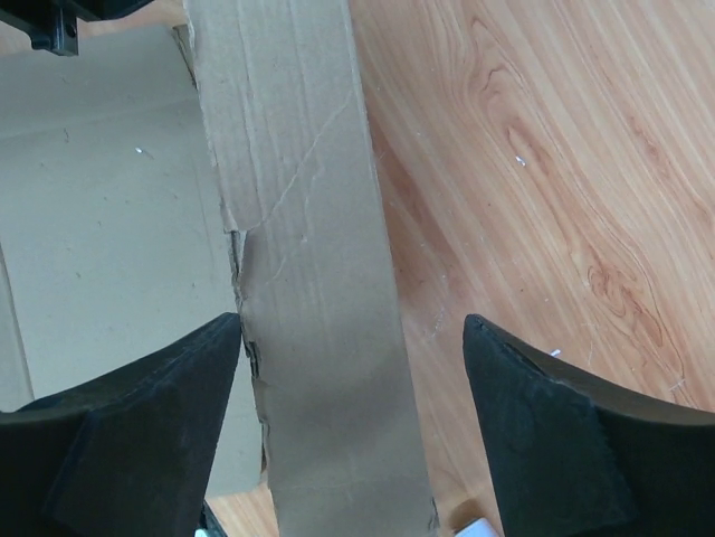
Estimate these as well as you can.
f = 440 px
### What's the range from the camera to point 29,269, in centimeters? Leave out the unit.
34.5

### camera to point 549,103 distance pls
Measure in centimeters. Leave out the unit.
32.9

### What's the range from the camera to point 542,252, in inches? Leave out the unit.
13.2

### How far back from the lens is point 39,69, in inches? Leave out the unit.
13.3

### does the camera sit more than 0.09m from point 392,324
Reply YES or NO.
YES

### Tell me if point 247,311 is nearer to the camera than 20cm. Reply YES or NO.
YES

